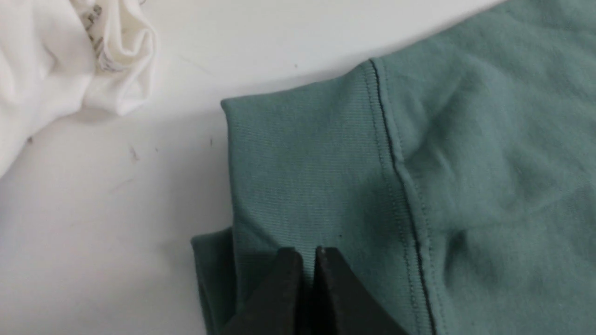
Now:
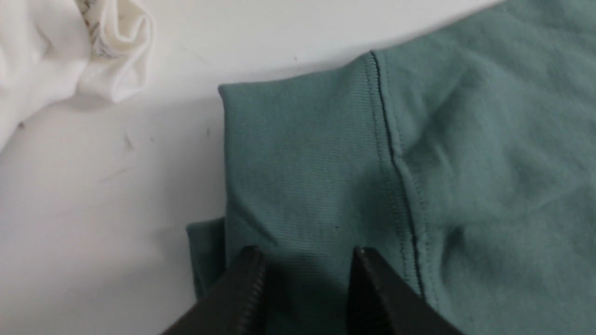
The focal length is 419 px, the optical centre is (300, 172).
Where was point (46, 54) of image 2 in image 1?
[53, 70]
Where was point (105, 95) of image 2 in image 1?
[111, 108]
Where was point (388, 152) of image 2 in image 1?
[389, 159]
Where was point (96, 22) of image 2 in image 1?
[99, 37]
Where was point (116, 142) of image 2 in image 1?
[122, 154]
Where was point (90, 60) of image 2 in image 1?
[95, 74]
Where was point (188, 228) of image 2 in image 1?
[193, 240]
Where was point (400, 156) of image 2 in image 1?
[402, 162]
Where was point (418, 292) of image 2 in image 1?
[423, 295]
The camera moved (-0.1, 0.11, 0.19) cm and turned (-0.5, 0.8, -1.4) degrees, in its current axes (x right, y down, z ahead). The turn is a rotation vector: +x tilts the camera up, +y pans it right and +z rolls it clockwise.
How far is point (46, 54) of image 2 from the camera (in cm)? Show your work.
Match in image 1: (53, 70)
Lens distortion: small
With the camera's turn undone = (53, 70) rotated by (0.5, -0.8, 1.4) degrees = (47, 59)
Shift in y = 59 - 54 = 5 px, too small to triangulate
Estimated depth ≈ 13.3 cm
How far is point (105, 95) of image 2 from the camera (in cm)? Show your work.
Match in image 1: (111, 108)
Lens distortion: small
With the camera's turn undone = (111, 108) rotated by (0.5, -0.8, 1.4) degrees = (105, 99)
Shift in y = 99 - 95 = 4 px, too small to triangulate
Estimated depth ≈ 14.0 cm
